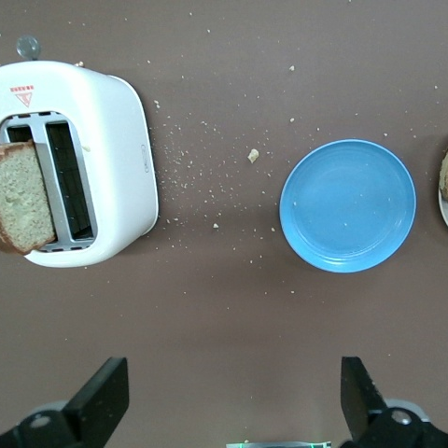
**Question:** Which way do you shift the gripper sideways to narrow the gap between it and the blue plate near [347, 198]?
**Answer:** Right.

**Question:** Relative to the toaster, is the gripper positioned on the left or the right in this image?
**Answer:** Right.

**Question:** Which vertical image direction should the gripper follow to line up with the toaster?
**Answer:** Up.

